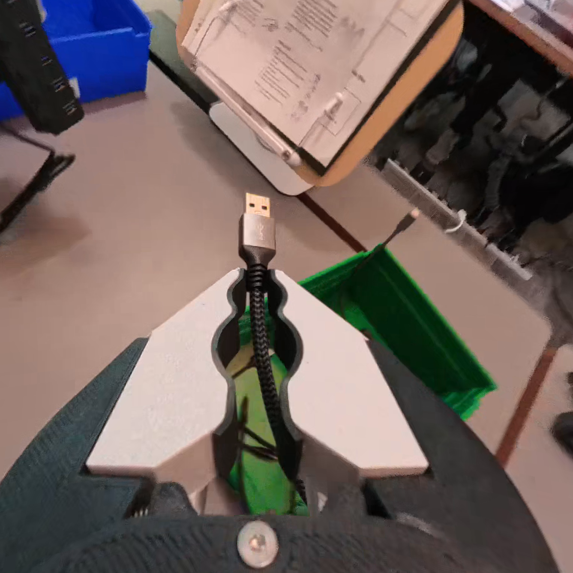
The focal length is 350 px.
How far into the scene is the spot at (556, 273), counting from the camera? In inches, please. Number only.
73.6
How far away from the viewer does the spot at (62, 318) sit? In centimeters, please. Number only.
38.2
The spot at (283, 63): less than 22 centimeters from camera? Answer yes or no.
No.
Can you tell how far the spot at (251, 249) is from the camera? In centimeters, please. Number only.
14.2
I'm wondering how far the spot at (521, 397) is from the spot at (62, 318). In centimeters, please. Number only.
64.0
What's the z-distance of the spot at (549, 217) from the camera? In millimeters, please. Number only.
1908
